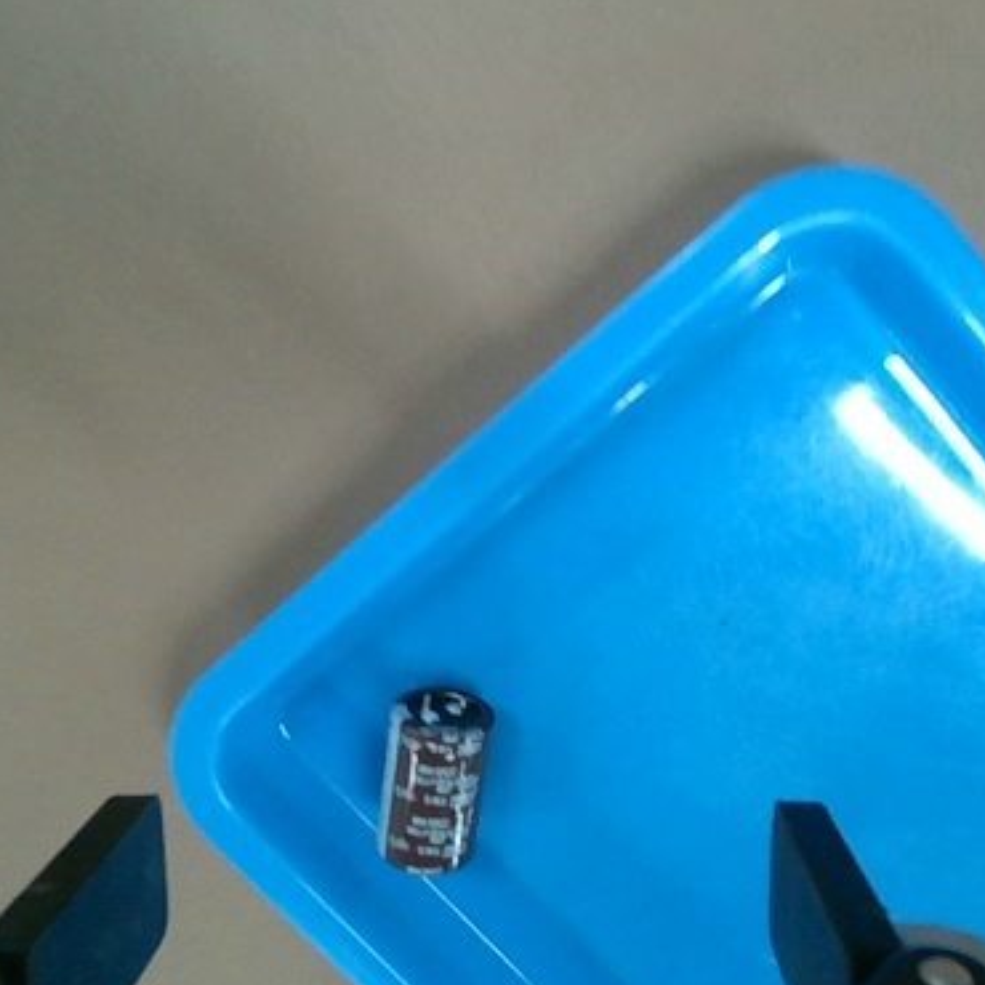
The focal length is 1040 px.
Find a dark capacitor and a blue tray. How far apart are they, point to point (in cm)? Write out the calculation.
Dark capacitor: at (435, 781), depth ≈ 28.9 cm
Blue tray: at (925, 696), depth ≈ 30.5 cm
Difference across the image ≈ 14.5 cm
Depth difference = 30.5 − 28.9 = 1.6 cm
Straight-line distance = √(difference across the image² + depth difference²) = √(14.5² + 1.6²) = 14.6 cm
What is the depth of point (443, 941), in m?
0.322
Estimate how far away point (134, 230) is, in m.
0.292
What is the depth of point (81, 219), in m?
0.292
